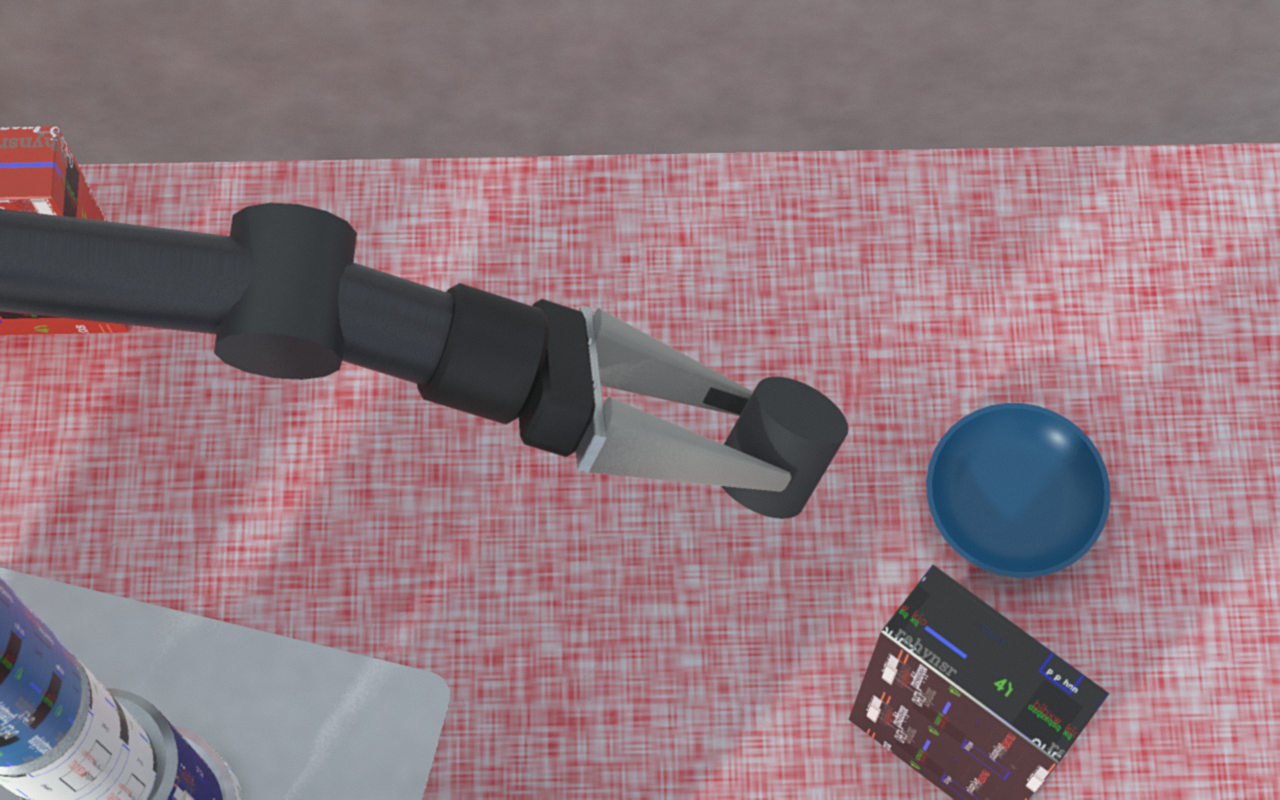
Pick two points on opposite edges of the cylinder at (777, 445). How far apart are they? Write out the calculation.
True size ≈ 4.7 cm
Opposite edges: (736, 421), (823, 473)
Apparent size = √((823 - 736)² + (473 - 421)²) = 101 px
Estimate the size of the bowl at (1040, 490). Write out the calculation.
True size ≈ 9.2 cm
Opposite edges: (926, 490), (1109, 490)
Apparent size = 1109 - 926 = 183 px
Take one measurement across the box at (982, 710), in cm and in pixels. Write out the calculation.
True size ≈ 9.1 cm
Opposite edges: (880, 635), (1056, 765)
Apparent size = √((1056 - 880)² + (765 - 635)²) = 219 px
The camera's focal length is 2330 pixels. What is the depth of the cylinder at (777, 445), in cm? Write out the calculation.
Distance from the camera = focal length × true size / apparent size = 2330 × 4.7 / 101 = 108.4 cm
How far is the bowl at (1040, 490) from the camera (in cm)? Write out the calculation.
Distance from the camera = focal length × true size / apparent size = 2330 × 9.2 / 183 = 117.1 cm
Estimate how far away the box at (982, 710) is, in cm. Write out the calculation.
Distance from the camera = focal length × true size / apparent size = 2330 × 9.1 / 219 = 96.8 cm
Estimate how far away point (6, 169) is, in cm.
107.1
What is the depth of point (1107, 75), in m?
1.552
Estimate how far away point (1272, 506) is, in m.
1.187
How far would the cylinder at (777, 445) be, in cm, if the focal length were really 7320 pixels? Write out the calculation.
Distance from the camera = focal length × true size / apparent size = 7320 × 4.7 / 101 = 340.6 cm
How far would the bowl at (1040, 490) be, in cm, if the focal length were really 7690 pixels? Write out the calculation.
Distance from the camera = focal length × true size / apparent size = 7690 × 9.2 / 183 = 386.6 cm
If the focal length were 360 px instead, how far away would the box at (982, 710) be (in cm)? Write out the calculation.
Distance from the camera = focal length × true size / apparent size = 360 × 9.1 / 219 = 15.0 cm
